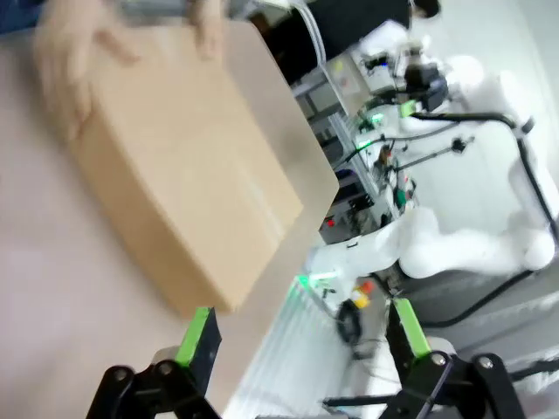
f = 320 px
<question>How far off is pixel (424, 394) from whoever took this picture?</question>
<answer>2.9 in</answer>
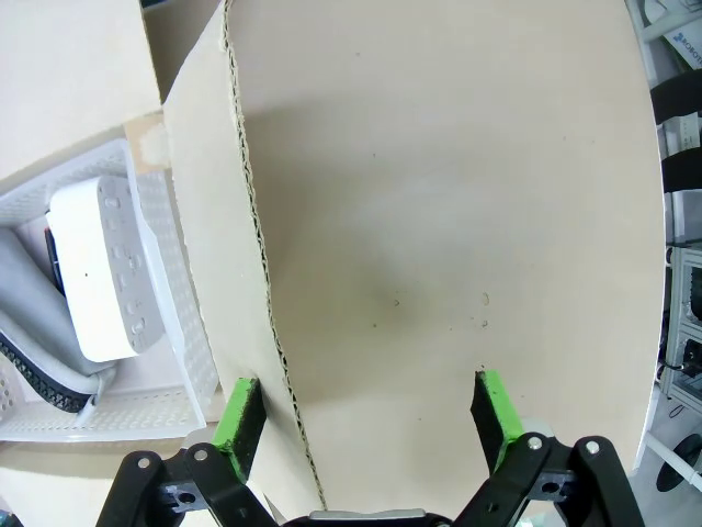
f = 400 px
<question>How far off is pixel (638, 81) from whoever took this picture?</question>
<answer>11.8 in</answer>
